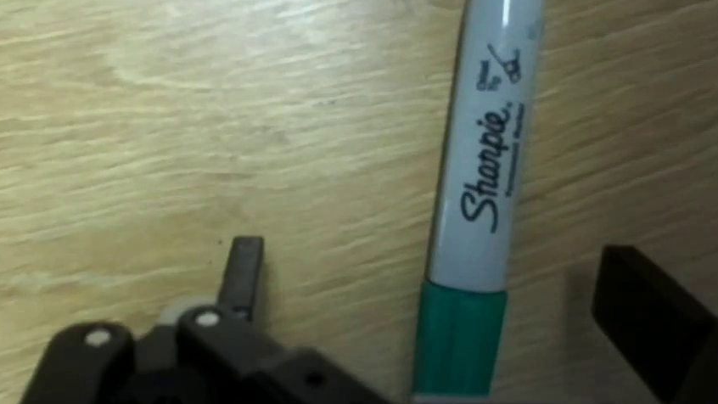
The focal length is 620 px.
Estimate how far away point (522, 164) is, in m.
0.165
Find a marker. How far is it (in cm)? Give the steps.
Pixel: (485, 153)
Edge pixels: (439, 172), (517, 182)
Span in pixels = √((517 - 439)² + (182 - 172)²) = 79 px
True span ≈ 2.0 cm
Depth = focal length · true span / span in pixels = 620 · 2.0 / 79 = 15.7 cm
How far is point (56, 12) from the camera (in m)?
0.164
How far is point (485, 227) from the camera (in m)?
0.163
